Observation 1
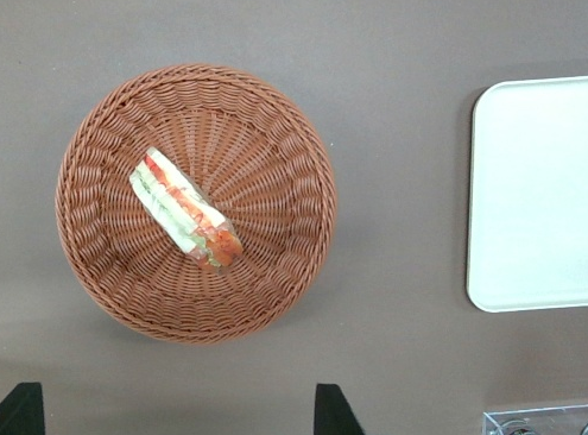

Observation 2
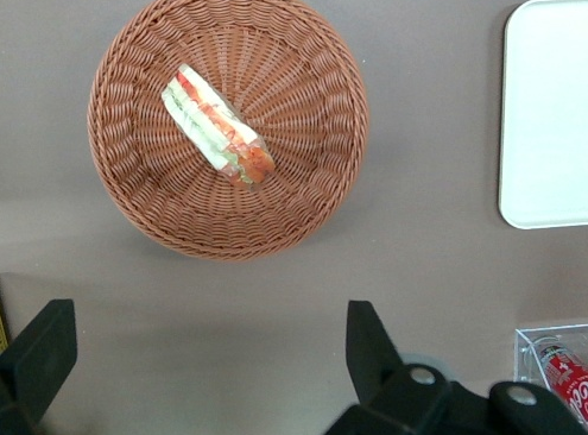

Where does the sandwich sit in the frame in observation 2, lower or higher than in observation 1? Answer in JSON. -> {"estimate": "higher"}
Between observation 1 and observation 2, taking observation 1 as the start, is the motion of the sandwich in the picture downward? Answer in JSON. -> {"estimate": "no"}
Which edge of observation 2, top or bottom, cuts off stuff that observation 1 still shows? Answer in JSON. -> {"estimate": "top"}
